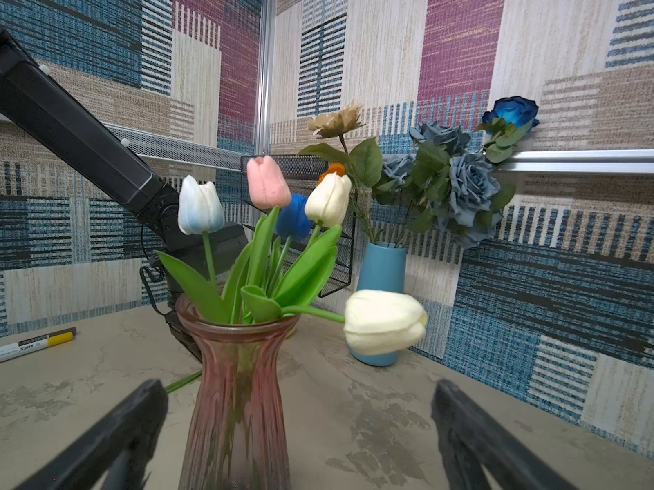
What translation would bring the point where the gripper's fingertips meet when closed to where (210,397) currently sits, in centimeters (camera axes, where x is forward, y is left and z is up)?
(10.6, 7.7, -5.8)

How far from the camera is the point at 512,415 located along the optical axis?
476 millimetres

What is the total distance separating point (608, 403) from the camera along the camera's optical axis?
1.599 ft

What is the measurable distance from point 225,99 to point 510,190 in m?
0.762

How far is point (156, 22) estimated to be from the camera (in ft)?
2.067

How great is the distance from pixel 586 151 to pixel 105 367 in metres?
0.807

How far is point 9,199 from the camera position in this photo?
0.483 m

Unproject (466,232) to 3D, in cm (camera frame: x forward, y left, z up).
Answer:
(49.3, -23.0, 2.1)

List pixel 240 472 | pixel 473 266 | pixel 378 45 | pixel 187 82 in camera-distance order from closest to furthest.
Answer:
pixel 240 472, pixel 473 266, pixel 378 45, pixel 187 82

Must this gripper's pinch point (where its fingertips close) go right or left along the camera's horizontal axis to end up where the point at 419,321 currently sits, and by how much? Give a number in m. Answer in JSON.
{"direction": "right", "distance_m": 0.057}

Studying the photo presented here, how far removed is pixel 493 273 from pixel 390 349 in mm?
507

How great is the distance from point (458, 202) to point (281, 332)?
0.350 metres

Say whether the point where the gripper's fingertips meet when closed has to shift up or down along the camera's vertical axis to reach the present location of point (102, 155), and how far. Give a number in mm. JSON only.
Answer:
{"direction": "up", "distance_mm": 143}

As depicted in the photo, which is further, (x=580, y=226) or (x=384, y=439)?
(x=580, y=226)

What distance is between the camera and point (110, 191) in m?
0.292

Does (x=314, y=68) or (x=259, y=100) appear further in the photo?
(x=259, y=100)

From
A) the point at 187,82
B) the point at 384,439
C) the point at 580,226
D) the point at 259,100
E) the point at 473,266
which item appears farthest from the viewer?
the point at 259,100

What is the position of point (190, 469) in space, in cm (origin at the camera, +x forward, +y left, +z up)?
(20.6, 10.7, -16.4)

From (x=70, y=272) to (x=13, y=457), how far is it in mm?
423

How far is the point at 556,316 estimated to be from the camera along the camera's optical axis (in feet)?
1.703

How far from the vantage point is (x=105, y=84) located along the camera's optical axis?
0.571m

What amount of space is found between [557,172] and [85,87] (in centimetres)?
90.7

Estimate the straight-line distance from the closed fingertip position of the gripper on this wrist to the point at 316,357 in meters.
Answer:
0.481

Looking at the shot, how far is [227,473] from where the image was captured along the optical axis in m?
0.201

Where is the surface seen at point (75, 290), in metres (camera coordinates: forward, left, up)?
(0.591, 0.595, -0.100)

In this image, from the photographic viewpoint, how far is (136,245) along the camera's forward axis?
67.9cm

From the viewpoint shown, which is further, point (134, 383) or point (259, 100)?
point (259, 100)
